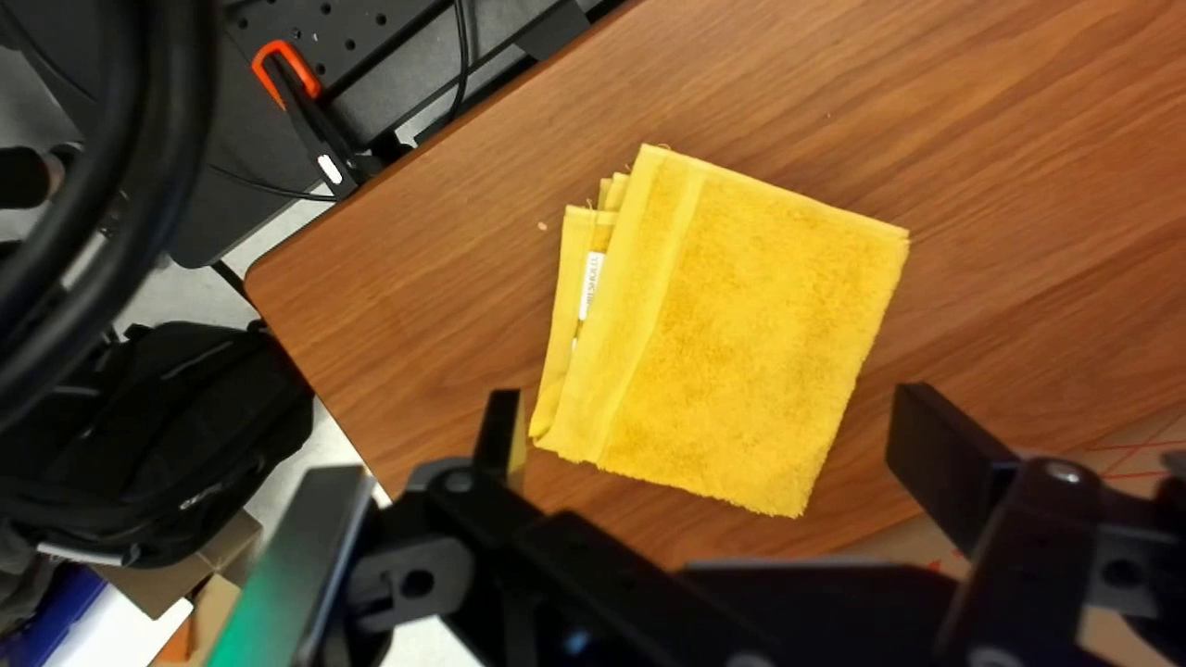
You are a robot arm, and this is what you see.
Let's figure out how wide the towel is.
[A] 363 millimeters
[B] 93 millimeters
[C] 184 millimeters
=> C
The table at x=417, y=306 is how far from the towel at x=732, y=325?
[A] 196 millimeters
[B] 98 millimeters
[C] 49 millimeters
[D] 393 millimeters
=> A
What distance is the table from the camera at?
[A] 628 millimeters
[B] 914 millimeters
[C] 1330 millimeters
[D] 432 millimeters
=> D
